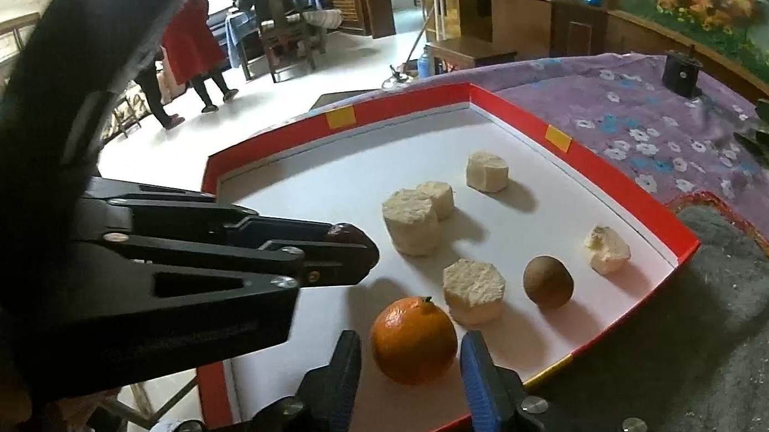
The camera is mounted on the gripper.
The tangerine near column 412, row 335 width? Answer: 30 millimetres
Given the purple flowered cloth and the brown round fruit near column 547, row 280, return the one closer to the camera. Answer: the brown round fruit
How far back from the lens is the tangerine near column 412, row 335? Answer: 110 millimetres
